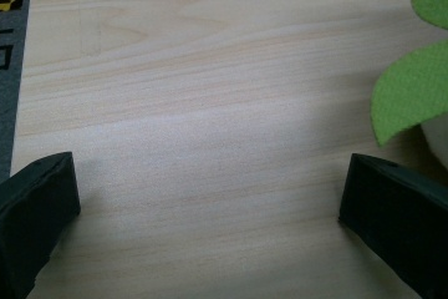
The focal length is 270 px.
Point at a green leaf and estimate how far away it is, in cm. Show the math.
Location: (411, 90)
Edges: (398, 60), (427, 118)
Size in the image = sqrt((427 - 398)^2 + (118 - 60)^2) = 65 px
Physical size ≈ 1.8 cm
Depth = focal length * physical size / size in the image = 270 * 1.8 / 65 = 7.5 cm
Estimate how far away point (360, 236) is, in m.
0.077
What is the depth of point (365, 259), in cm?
8.8
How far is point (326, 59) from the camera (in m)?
0.127
